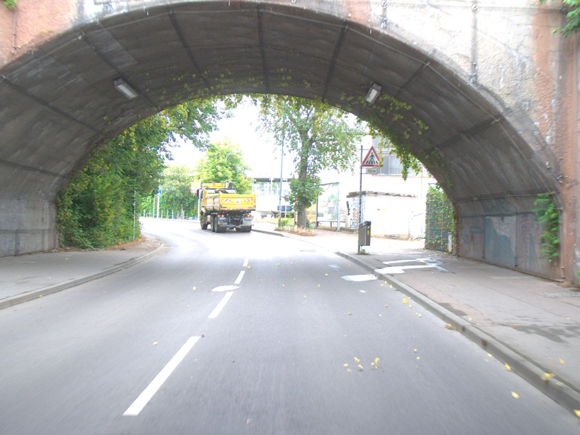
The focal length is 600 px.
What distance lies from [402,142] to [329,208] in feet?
73.9

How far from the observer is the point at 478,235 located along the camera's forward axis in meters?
18.9

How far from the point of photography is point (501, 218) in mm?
16674

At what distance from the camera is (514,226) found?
15.7 m

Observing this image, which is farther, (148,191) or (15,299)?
(148,191)

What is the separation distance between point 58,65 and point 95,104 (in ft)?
11.2

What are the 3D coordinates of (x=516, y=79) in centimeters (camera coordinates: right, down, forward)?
(474, -275, 1246)

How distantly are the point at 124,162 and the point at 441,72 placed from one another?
16.3m

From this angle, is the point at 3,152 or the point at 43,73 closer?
the point at 43,73

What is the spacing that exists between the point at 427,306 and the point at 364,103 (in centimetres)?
937

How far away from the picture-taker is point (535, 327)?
7.79 m

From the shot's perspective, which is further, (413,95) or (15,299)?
(413,95)

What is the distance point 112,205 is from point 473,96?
633 inches

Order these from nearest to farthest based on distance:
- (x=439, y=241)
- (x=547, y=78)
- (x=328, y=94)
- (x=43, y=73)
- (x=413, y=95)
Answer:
(x=547, y=78), (x=43, y=73), (x=413, y=95), (x=328, y=94), (x=439, y=241)

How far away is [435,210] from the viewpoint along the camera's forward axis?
24.8 metres

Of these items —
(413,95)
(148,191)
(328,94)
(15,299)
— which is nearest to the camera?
(15,299)

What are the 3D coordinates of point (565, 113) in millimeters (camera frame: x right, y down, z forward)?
(5759, -2064, 12386)

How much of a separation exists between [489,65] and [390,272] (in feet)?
17.4

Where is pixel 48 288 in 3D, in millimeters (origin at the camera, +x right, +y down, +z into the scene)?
(-4732, 1334, 11966)

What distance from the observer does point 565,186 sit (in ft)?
40.6

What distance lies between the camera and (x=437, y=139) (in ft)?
57.3

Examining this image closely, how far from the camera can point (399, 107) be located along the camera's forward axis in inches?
652

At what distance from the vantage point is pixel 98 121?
18.3 metres
